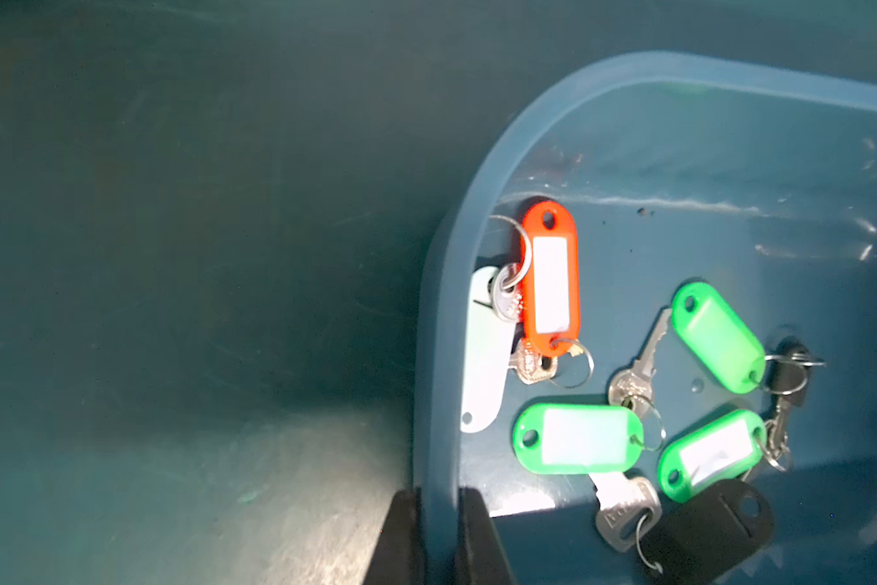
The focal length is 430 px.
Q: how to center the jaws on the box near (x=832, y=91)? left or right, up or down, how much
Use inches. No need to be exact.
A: right 4, then up 3
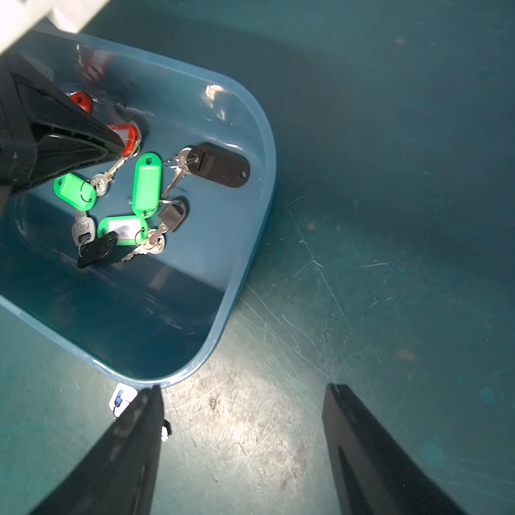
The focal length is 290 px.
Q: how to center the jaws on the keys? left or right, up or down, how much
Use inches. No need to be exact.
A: left 3, then up 1
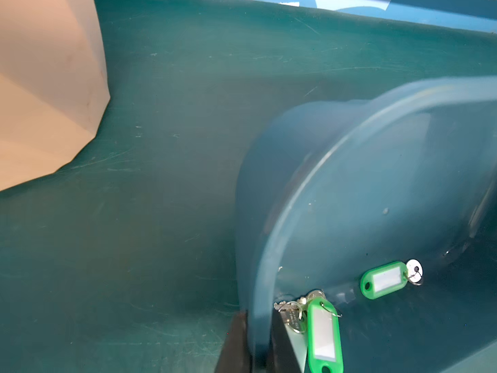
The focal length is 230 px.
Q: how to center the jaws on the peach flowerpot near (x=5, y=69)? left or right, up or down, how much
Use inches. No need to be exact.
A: left 4, then up 3
